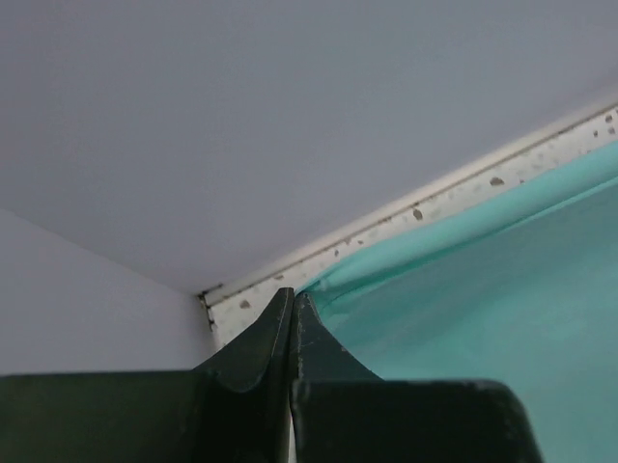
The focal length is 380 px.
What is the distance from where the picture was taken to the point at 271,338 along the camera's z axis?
0.093 metres

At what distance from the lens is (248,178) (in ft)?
1.577

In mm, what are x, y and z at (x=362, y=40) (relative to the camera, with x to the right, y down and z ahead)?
(47, -194, 372)

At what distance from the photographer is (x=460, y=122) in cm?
52.5

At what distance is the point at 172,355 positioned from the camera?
1.817 feet

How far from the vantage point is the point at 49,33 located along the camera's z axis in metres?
0.283

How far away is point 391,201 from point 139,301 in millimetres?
418

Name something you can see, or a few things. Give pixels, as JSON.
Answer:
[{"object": "cloth", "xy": [483, 280]}]

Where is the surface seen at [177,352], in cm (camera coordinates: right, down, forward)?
(-20.9, 17.9, 56.8)

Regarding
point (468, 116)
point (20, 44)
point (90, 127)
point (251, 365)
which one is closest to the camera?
point (251, 365)

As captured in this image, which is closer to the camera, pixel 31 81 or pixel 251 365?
pixel 251 365

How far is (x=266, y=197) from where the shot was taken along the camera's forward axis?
52.1 centimetres

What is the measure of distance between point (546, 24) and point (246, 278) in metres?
0.554

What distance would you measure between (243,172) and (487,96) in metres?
0.337

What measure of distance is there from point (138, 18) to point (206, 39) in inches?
2.11

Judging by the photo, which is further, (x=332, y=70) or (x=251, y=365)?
(x=332, y=70)

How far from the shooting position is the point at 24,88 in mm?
307

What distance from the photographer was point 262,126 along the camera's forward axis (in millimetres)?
420
